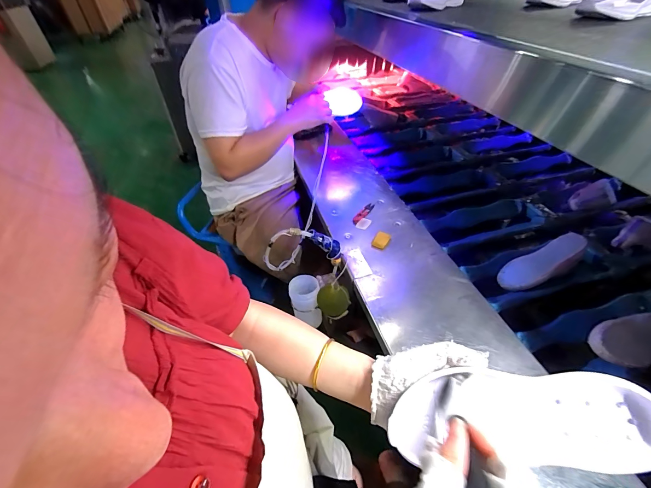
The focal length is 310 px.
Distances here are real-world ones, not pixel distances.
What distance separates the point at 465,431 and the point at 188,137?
1115 millimetres

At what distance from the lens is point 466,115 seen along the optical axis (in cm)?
150.1

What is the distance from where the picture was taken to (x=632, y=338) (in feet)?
1.73

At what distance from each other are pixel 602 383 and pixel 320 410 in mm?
343

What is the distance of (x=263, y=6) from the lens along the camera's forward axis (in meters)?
0.83

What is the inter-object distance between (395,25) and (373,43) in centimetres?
8.1

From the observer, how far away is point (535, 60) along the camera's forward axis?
451 mm

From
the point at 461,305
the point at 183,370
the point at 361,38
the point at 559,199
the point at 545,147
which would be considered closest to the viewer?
the point at 183,370

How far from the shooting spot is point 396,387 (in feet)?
1.03

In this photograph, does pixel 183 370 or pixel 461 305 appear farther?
pixel 461 305

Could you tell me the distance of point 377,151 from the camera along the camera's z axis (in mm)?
1270

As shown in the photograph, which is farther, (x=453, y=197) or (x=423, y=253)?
(x=453, y=197)

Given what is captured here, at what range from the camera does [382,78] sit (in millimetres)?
1943

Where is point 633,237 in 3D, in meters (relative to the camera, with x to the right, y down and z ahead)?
(0.800, -0.015, 0.797)

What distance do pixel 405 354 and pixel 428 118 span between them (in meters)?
1.41

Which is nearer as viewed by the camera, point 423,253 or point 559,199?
point 423,253

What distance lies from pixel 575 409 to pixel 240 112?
88.7 centimetres

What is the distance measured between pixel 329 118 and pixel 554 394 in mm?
851

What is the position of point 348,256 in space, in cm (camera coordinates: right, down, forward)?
(5.5, 2.9, 74.4)

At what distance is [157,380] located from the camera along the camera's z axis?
20.5 cm

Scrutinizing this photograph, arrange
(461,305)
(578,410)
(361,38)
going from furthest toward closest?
(361,38)
(461,305)
(578,410)

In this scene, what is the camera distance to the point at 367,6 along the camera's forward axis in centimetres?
80.0

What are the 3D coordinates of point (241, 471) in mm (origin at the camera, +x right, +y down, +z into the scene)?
(-60, 163, 220)
